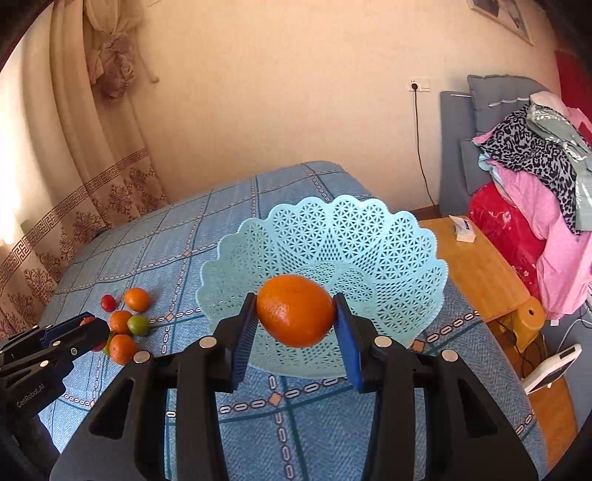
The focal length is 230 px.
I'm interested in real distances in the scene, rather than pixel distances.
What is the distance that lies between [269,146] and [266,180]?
26.13 inches

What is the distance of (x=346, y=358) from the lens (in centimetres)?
8.3

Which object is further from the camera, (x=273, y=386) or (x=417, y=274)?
(x=417, y=274)

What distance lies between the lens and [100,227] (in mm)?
604

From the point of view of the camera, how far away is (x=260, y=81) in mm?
885

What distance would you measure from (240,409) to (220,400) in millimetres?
23

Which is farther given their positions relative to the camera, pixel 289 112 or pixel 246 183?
pixel 289 112

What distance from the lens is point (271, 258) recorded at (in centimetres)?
26.3

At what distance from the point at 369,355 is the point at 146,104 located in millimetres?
1336

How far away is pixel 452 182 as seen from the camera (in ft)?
3.76

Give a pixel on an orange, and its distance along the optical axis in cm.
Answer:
(295,310), 10.1 cm

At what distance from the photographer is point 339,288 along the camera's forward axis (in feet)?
0.73

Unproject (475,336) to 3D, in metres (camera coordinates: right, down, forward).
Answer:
(0.162, 0.083, 0.141)

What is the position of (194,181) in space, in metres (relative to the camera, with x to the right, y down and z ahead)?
(-0.537, -0.334, 1.132)

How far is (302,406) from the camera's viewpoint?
140 millimetres

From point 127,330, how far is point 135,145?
1.10 meters

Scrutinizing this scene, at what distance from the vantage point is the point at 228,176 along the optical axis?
1.14 m

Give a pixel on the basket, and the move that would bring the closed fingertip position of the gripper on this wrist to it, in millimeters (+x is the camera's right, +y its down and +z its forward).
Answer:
(389, 252), offset (101, -27, 98)
